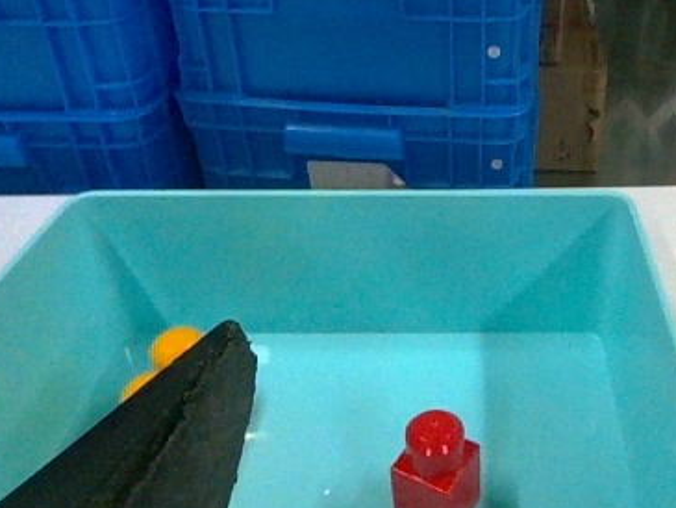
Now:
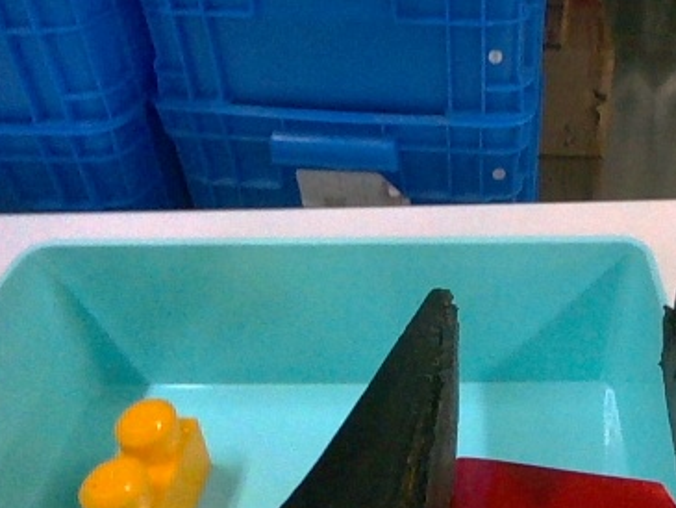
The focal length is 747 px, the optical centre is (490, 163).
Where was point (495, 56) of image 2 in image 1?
[494, 51]
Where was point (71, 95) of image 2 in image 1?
[102, 84]
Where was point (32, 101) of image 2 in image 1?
[65, 89]
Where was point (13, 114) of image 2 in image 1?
[47, 102]
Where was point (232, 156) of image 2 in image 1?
[247, 147]
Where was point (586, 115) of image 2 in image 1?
[580, 131]
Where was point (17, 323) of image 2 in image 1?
[63, 261]
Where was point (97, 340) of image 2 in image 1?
[129, 287]
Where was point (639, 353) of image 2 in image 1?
[624, 296]
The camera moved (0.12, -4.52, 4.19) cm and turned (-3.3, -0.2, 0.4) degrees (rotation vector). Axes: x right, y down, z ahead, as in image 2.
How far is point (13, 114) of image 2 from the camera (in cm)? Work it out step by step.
Match in image 1: (47, 102)
Lens distortion: small
Without the rotation = (47, 102) rotated by (3.3, 0.2, -0.4) degrees = (47, 62)
Parallax in y = 62 - 114 = -52 px
Pixels from centre = 62 - 163 = -101 px
Depth = (focal length · move down - pixels from centre · move ahead) / parallax = (747 · (-4.52) - (-101) · 4.19) / (-52) = (-3376.44 - (-423.19)) / (-52) = -2953.25 / (-52) = 56.8 cm
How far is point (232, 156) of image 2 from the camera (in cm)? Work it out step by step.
Match in image 1: (247, 147)
Lens distortion: small
Without the rotation = (247, 147) rotated by (3.3, 0.2, -0.4) degrees = (249, 106)
Parallax in y = 106 - 156 = -50 px
Pixels from centre = 106 - 163 = -57 px
Depth = (focal length · move down - pixels from centre · move ahead) / parallax = (747 · (-4.52) - (-57) · 4.19) / (-50) = (-3376.44 - (-238.83)) / (-50) = -3137.61 / (-50) = 62.8 cm
